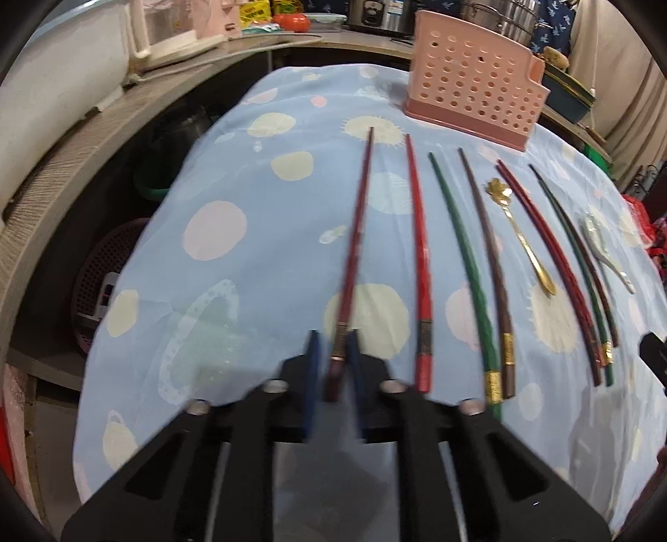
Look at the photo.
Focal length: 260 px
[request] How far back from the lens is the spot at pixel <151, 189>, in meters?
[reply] Around 0.412 m.
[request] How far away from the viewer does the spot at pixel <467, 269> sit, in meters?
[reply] About 0.153 m from the camera.
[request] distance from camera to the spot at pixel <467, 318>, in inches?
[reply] 5.4 in or so.
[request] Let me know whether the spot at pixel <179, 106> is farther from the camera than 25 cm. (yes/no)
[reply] yes
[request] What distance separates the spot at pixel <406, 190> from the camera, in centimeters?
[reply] I'd say 18.7 cm.
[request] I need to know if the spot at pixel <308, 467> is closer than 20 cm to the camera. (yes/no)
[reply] yes
